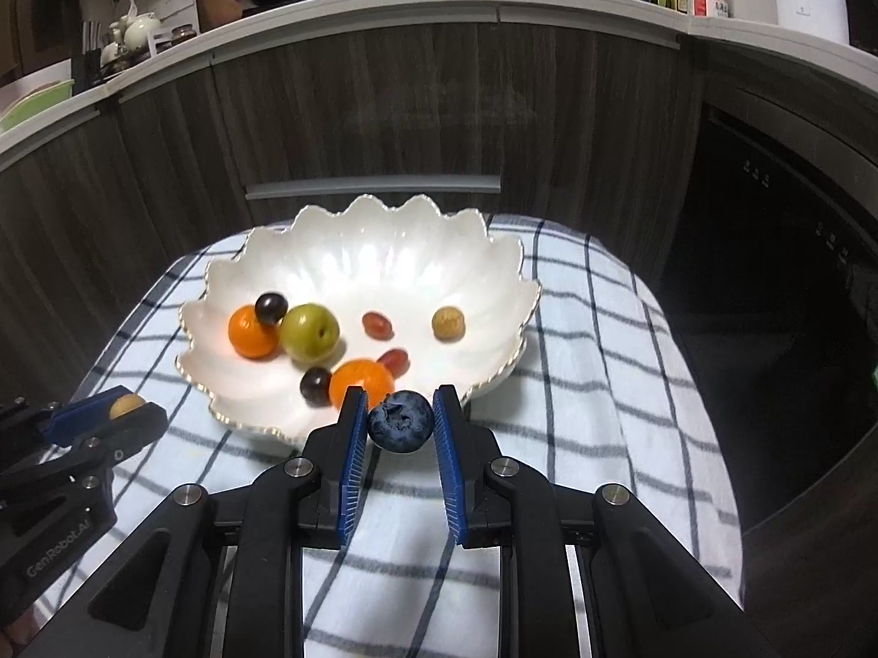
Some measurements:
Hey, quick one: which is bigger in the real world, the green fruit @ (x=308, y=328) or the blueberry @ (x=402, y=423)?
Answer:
green fruit
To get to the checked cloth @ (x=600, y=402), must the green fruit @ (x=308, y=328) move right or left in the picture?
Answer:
right
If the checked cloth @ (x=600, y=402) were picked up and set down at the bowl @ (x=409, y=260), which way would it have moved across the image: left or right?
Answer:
left
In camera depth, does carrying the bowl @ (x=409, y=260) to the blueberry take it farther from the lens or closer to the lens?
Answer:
closer
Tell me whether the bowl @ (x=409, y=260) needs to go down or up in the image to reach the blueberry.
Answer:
down
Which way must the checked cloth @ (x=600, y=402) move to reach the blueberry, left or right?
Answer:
left
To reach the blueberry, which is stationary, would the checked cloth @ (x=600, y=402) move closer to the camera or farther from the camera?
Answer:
closer
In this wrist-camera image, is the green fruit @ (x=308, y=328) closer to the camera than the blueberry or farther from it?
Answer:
farther
